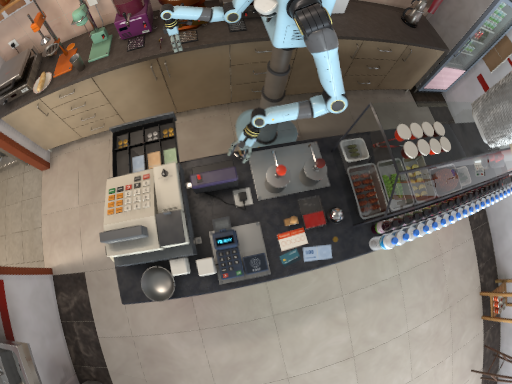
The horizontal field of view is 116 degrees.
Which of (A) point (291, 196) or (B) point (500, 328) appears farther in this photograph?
(B) point (500, 328)

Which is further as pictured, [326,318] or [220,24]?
[326,318]

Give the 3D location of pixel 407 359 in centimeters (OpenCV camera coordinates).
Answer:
(146.2, 161.6, 175.7)

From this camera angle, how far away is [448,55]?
5.864ft

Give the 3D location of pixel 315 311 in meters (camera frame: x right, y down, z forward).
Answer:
(0.483, 0.971, 1.862)

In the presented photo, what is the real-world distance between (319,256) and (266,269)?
0.252 metres

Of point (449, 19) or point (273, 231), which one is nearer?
point (273, 231)

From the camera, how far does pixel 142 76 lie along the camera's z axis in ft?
5.133

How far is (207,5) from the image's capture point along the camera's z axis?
1546mm

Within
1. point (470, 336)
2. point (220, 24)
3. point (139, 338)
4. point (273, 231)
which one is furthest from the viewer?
point (470, 336)

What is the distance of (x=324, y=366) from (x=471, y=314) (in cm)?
186.4

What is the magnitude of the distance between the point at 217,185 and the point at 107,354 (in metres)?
1.920

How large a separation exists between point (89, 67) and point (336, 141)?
169.4 cm

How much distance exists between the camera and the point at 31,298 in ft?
4.505

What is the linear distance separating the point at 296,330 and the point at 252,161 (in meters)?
1.445

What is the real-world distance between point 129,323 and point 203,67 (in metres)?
2.110

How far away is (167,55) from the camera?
142.7 cm

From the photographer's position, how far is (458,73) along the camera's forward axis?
6.812 ft

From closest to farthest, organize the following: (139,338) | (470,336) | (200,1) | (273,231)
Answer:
(273,231)
(200,1)
(139,338)
(470,336)

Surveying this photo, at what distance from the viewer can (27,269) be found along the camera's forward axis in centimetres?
142.2

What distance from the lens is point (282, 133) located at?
1.952 metres

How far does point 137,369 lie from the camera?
1621 mm

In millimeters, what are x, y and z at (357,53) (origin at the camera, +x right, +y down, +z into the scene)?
(844, -1152, 1772)
